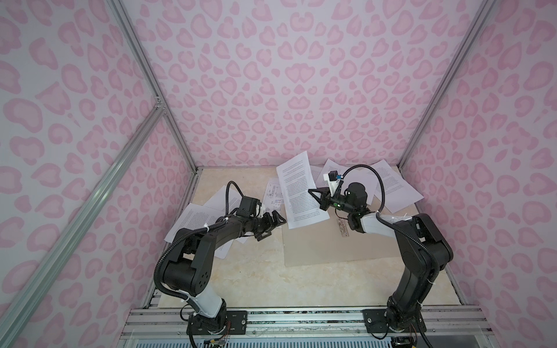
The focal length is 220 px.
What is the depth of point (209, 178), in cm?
119.2
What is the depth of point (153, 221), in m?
0.916
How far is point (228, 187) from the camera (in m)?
0.792
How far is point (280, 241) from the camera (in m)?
0.948
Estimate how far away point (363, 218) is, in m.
0.709
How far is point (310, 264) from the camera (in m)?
0.877
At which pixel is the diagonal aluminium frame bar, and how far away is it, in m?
(149, 120), 0.860 m
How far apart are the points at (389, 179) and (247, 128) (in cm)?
79.5
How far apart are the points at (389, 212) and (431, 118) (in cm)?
47.5
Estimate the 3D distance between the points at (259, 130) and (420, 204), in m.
0.904
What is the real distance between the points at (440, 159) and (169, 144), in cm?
125.6
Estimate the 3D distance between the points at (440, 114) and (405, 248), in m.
0.743
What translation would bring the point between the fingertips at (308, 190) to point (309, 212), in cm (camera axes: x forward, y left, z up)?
1.6, -0.5, -9.3
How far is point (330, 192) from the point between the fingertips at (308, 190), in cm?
10.7
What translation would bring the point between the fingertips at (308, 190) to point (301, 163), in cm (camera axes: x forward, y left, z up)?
1.8, 3.0, 10.9
